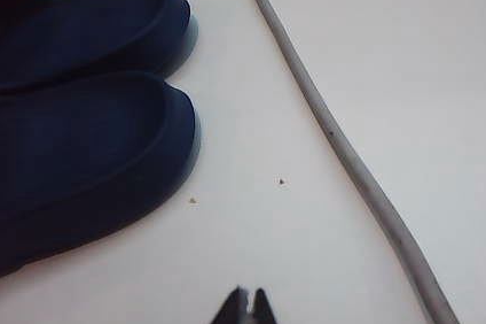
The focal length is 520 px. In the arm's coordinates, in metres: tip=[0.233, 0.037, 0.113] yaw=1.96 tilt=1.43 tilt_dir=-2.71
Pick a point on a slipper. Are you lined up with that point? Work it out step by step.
Slipper: at (22, 39)
Going straight down, the gripper lands: below the picture
Offset right in the picture ≈ -0.187 m
Offset up in the picture ≈ 0.219 m
Picture right, in the arm's axes = (cos(yaw), sin(yaw)) = (cos(1.96), sin(1.96)) = (-0.379, 0.925)
Picture up, in the arm's axes = (-sin(yaw), cos(yaw)) = (-0.925, -0.379)
Move = offset right × picture right + offset up × picture up = -0.187 × (-0.379, 0.925) + 0.219 × (-0.925, -0.379) = (-0.132, -0.256) m
New position = tip + move = (0.233, 0.037) + (-0.132, -0.256) = (0.101, -0.219) m
Distance to move = √((-0.132)² + (-0.256)²) = 0.288 m
Lined up (within 0.02 m)? 0.288 ≥ 0.02, so no
